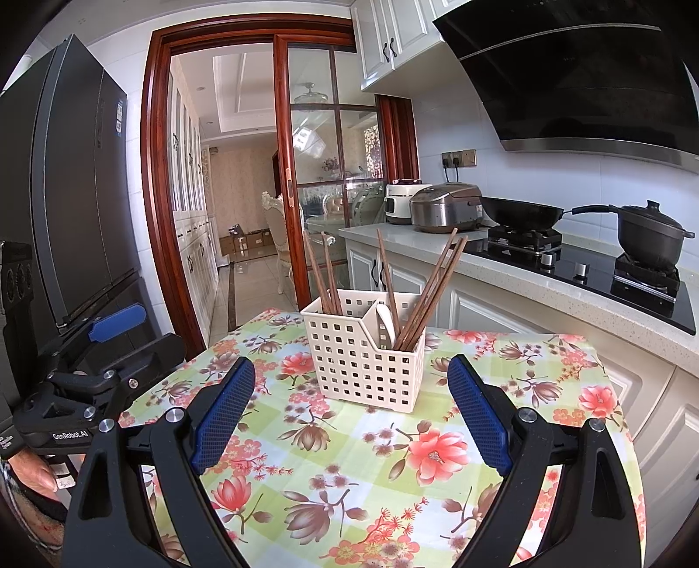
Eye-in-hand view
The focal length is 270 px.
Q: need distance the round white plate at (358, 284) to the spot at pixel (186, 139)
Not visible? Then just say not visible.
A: not visible
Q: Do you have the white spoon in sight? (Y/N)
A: Y
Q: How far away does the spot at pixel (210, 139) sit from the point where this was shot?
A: approx. 3.878 m
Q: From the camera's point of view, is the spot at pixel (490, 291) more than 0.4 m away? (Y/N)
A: Y
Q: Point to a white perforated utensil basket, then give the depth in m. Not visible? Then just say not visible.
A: (366, 361), 0.329 m
